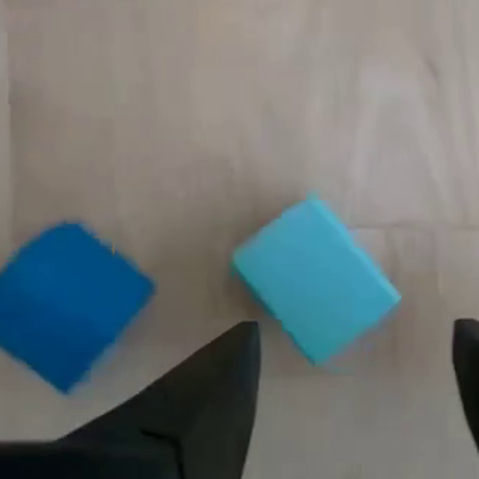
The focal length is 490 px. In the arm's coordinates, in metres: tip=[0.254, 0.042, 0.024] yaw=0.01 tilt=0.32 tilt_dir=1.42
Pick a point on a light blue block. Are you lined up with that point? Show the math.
Light blue block: at (314, 297)
Going straight down, the gripper lands at: (347, 325)
Gap right in the picture: about -0.009 m
Gap up in the picture: about 0.007 m
Picture right, in the arm's axes = (cos(yaw), sin(yaw)) = (cos(0.01), sin(0.01)) = (1.000, 0.010)
Picture up, in the arm's axes = (-sin(yaw), cos(yaw)) = (-0.010, 1.000)
Move = gap right * picture right + gap up * picture up = -0.009 * (1.000, 0.010) + 0.007 * (-0.010, 1.000) = (-0.009, 0.007) m
Target = tip + move = (0.254, 0.042) + (-0.009, 0.007) = (0.245, 0.049) m
Distance to move = sqrt((-0.009)^2 + 0.007^2) = 0.011 m
Lined up (within 0.02 m)? 0.011 < 0.02, so yes
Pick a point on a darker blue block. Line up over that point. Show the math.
Darker blue block: at (61, 302)
Going straight down, the gripper lands at: (347, 325)
Gap right in the picture: about -0.071 m
Gap up in the picture: about 0.007 m
Picture right, in the arm's axes = (cos(yaw), sin(yaw)) = (cos(0.01), sin(0.01)) = (1.000, 0.010)
Picture up, in the arm's axes = (-sin(yaw), cos(yaw)) = (-0.010, 1.000)
Move = gap right * picture right + gap up * picture up = -0.071 * (1.000, 0.010) + 0.007 * (-0.010, 1.000) = (-0.071, 0.006) m
Target = tip + move = (0.254, 0.042) + (-0.071, 0.006) = (0.183, 0.048) m
Distance to move = sqrt((-0.071)^2 + 0.006^2) = 0.071 m
Lined up already (within 0.02 m)? 0.071 >= 0.02, so no
